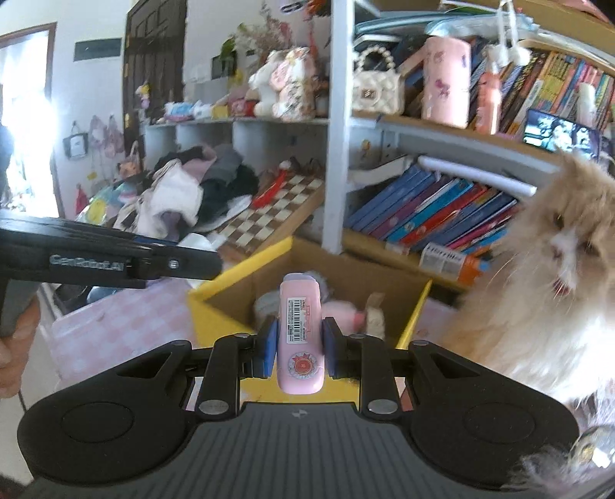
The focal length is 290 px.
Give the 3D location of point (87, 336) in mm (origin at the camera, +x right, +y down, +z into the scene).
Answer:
(-360, 137, 378)

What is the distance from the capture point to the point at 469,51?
0.34m

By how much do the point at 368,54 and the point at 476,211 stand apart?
38.5 cm

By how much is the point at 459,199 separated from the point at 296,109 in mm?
402

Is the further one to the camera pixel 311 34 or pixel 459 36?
pixel 311 34

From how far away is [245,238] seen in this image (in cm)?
60.4

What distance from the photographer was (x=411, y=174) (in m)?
0.56

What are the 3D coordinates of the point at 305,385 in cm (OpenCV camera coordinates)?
(0.3, 5.7, 11.7)

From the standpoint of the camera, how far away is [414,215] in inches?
22.92

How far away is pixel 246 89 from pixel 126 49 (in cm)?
202.3

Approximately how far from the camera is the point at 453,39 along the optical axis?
0.32 m

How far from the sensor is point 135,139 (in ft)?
6.35

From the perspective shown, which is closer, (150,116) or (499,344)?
(499,344)

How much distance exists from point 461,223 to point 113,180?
8.443 ft

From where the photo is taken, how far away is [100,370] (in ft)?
1.06

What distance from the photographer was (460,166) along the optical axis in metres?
0.39

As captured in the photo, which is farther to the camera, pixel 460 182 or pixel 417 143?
pixel 417 143

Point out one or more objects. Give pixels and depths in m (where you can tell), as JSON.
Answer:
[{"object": "cat", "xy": [553, 269]}, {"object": "yellow box", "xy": [238, 278], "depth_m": 0.388}, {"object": "pink case", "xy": [300, 338], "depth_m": 0.128}]
